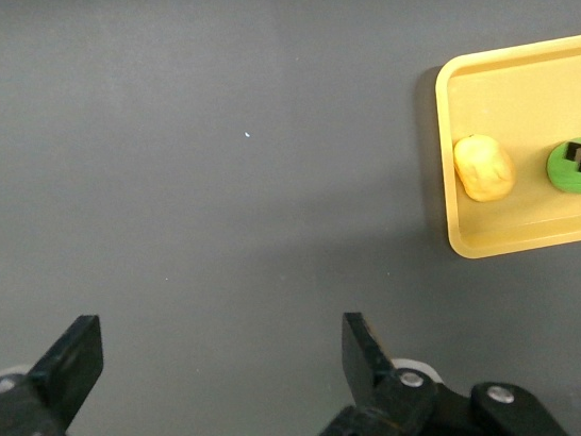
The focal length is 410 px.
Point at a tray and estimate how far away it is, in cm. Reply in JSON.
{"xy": [518, 95], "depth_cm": 52.7}
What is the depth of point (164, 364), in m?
0.580
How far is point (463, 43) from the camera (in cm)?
51.9
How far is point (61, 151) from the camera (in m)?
0.530
